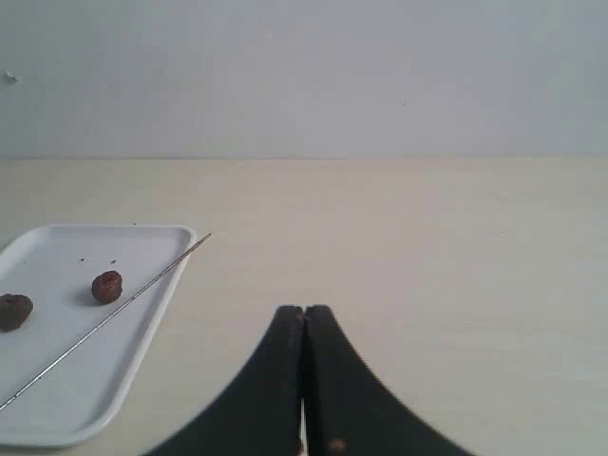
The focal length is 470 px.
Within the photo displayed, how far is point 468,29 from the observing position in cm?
58.9

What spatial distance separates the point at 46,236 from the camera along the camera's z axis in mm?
521

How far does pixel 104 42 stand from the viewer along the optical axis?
0.634 meters

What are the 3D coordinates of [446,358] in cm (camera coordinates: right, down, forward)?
(11.1, 11.5, 36.5)

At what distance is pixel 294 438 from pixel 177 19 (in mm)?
633

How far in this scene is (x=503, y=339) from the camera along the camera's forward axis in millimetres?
380

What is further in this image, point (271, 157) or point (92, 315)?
point (271, 157)

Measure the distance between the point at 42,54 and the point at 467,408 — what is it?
0.671 metres

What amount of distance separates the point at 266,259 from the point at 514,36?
1.368 ft

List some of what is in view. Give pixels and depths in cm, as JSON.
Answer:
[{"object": "skewer", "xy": [104, 320], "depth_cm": 40.8}, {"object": "tray", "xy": [142, 332], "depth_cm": 39.4}]

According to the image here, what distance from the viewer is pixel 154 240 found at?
513 mm

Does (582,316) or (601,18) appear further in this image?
(601,18)

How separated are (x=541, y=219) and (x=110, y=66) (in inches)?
23.08

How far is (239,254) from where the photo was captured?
1.611 ft

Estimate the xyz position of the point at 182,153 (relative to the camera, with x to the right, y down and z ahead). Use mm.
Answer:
(-182, -86, 711)

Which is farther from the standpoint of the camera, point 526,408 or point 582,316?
point 582,316

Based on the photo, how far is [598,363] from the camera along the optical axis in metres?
0.358

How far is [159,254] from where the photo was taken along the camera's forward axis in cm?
49.2
